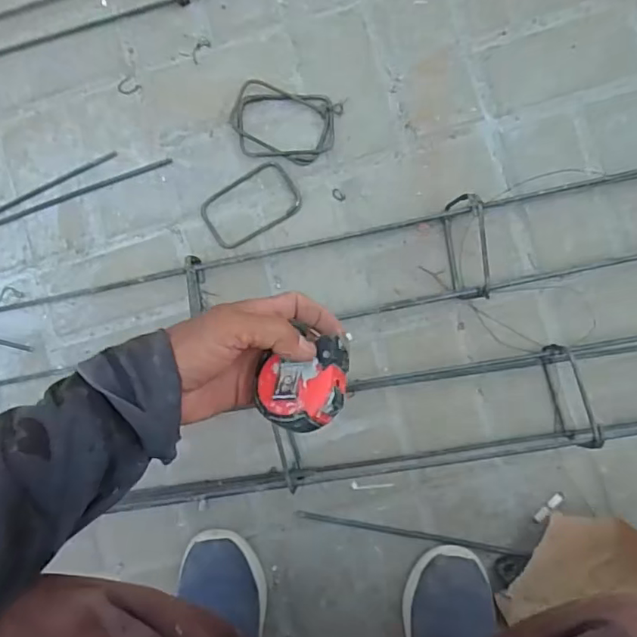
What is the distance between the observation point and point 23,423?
0.33 metres

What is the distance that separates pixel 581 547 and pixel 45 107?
89.3cm

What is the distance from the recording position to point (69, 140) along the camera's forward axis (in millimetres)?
751

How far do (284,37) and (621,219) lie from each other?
492 millimetres

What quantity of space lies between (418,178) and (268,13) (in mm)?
297

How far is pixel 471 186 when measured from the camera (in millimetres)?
708

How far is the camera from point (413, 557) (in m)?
0.71

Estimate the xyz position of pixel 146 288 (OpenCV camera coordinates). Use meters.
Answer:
(-0.226, -0.039, 0.725)

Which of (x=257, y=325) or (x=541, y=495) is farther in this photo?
(x=541, y=495)

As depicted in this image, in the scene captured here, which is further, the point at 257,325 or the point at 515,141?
the point at 515,141

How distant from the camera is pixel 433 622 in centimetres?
66.2

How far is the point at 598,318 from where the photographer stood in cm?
67.8

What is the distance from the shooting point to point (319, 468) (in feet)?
2.34

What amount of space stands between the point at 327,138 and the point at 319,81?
2.95 inches

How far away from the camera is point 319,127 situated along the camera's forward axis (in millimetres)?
718

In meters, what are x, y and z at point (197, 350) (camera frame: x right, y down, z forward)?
(-0.081, 0.021, 0.369)

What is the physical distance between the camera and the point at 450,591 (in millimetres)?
666

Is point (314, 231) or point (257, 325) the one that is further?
point (314, 231)

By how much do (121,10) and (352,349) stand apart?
1.807 ft

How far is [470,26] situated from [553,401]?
19.18 inches

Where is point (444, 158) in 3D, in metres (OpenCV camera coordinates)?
(0.162, -0.205, 0.709)
